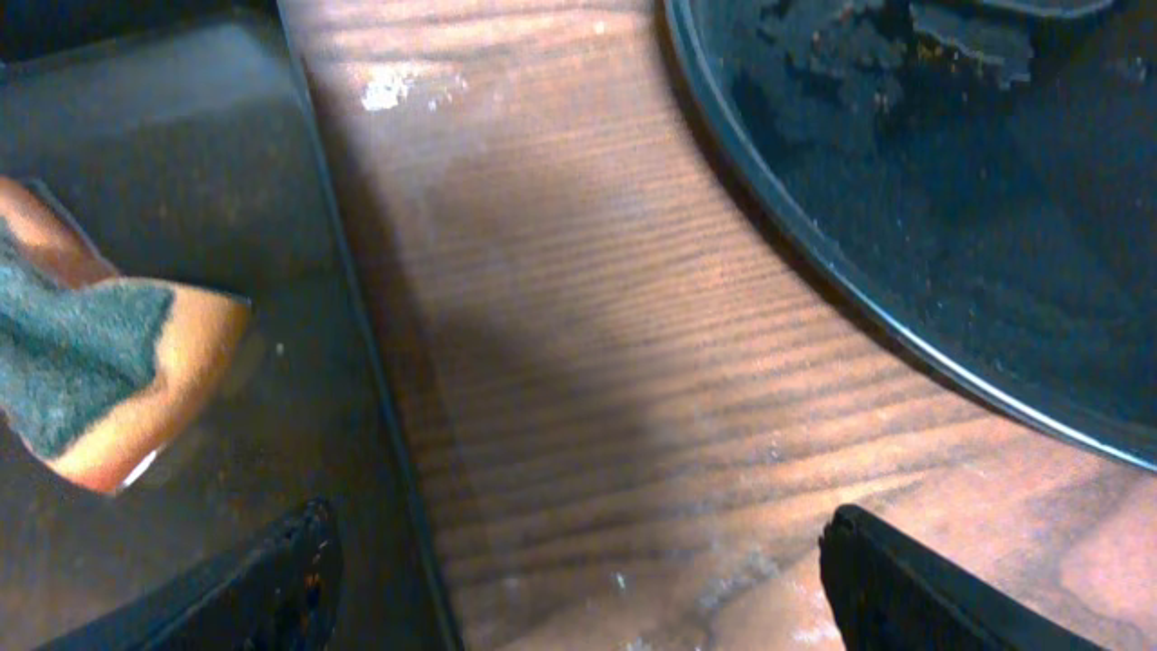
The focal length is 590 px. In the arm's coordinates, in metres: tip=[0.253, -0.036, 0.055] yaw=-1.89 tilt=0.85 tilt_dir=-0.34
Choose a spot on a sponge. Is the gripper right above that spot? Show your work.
Sponge: at (118, 344)
Where the gripper would land: (574, 547)
Gap right in the picture ≈ -0.110 m
Gap up in the picture ≈ 0.044 m
Picture right, in the arm's axes = (cos(yaw), sin(yaw)) = (cos(-1.89), sin(-1.89)) = (-0.314, -0.949)
Picture up, in the arm's axes = (-sin(yaw), cos(yaw)) = (0.949, -0.314)
Move = gap right × picture right + gap up × picture up = -0.110 × (-0.314, -0.949) + 0.044 × (0.949, -0.314) = (0.076, 0.091) m
New position = tip + move = (0.253, -0.036) + (0.076, 0.091) = (0.329, 0.055) m
Length of the move = √(0.076² + 0.091²) = 0.119 m
Lined up (within 0.02 m)? 0.119 ≥ 0.02, so no
